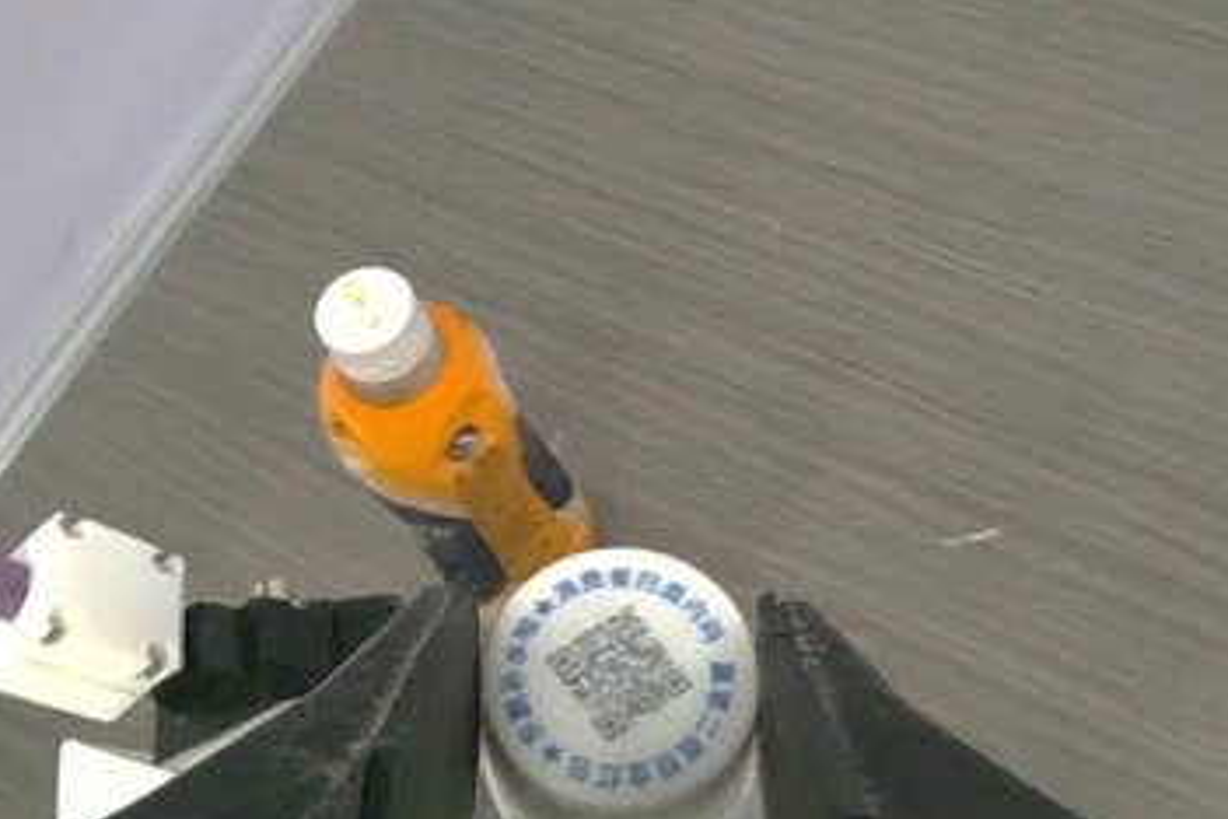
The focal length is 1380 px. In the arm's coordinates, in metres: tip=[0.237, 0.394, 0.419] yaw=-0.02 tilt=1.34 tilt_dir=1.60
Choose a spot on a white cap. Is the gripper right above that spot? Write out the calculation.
White cap: at (620, 659)
Spot straight below the gripper: (619, 632)
Offset right in the picture ≈ 0.003 m
Offset up in the picture ≈ -0.006 m
Picture right, in the arm's axes = (cos(yaw), sin(yaw)) = (cos(-0.02), sin(-0.02)) = (1.000, -0.020)
Picture up, in the arm's axes = (-sin(yaw), cos(yaw)) = (0.020, 1.000)
Move = offset right × picture right + offset up × picture up = 0.003 × (1.000, -0.020) + (-0.006) × (0.020, 1.000) = (0.003, -0.006) m
Target = tip + move = (0.237, 0.394) + (0.003, -0.006) = (0.240, 0.388) m
Length of the move = √(0.003² + (-0.006)²) = 0.007 m
Lined up (within 0.02 m)? 0.007 < 0.02, so yes
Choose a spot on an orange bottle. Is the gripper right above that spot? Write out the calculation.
Orange bottle: at (425, 425)
Spot straight below the gripper: (619, 632)
Offset right in the picture ≈ -0.107 m
Offset up in the picture ≈ 0.147 m
Picture right, in the arm's axes = (cos(yaw), sin(yaw)) = (cos(-0.02), sin(-0.02)) = (1.000, -0.020)
Picture up, in the arm's axes = (-sin(yaw), cos(yaw)) = (0.020, 1.000)
Move = offset right × picture right + offset up × picture up = -0.107 × (1.000, -0.020) + 0.147 × (0.020, 1.000) = (-0.104, 0.149) m
Target = tip + move = (0.237, 0.394) + (-0.104, 0.149) = (0.133, 0.543) m
Length of the move = √((-0.104)² + 0.149²) = 0.182 m
Lined up (within 0.02 m)? 0.182 ≥ 0.02, so no
